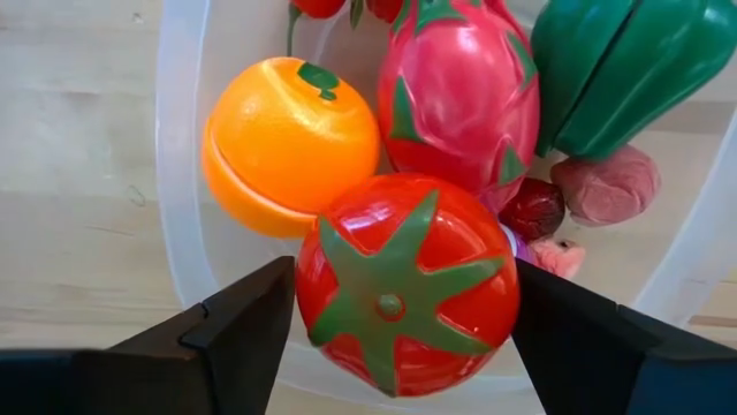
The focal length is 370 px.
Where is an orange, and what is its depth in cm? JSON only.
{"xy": [290, 138], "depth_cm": 9.9}
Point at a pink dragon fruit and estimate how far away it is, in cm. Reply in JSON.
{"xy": [461, 97], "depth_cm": 9.2}
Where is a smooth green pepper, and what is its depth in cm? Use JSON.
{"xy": [622, 69], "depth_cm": 9.7}
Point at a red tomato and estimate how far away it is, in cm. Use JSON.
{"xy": [403, 283], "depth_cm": 7.7}
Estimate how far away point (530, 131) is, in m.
0.101
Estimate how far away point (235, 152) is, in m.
0.101
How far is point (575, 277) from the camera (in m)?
0.170
